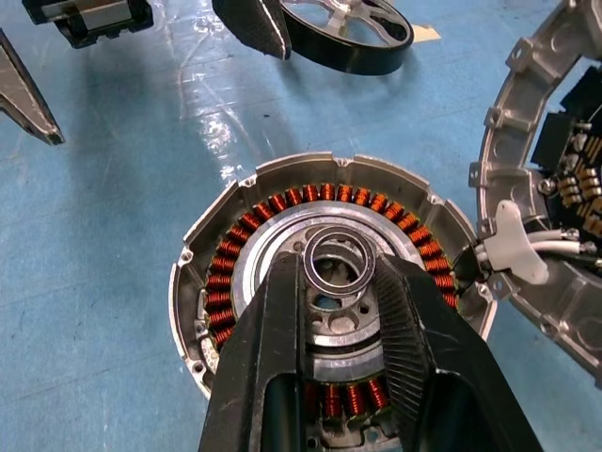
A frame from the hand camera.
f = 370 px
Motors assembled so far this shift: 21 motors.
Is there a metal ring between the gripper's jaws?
Yes, there is.

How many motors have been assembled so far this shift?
So far this shift, 21 motors have been assembled.

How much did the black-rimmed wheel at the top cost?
The photo doesn't show what the wheel cost, so I can't tell.

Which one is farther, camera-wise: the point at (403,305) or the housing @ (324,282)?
housing @ (324,282)

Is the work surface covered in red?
No, the work surface is blue.

